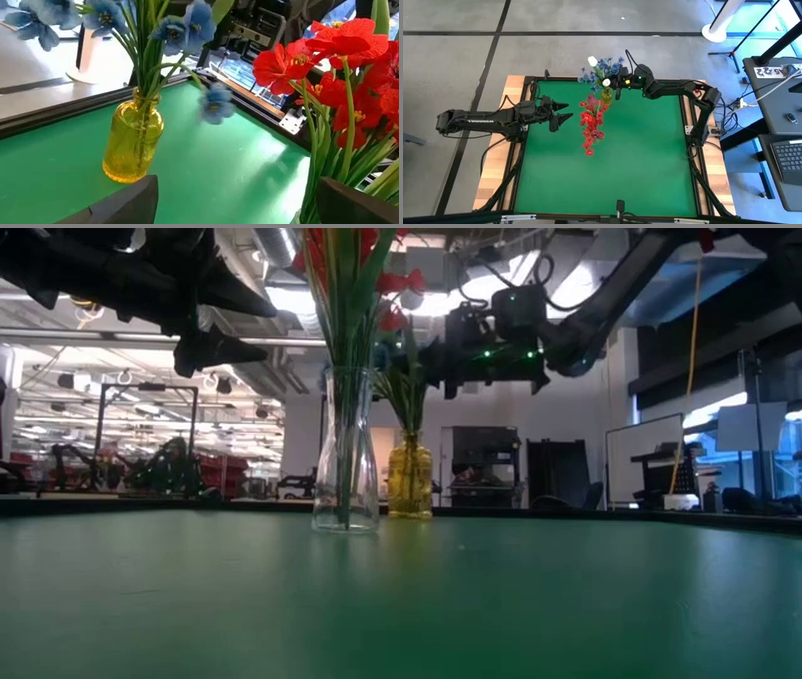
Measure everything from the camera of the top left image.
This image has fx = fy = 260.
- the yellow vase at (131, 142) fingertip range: 9.6 in
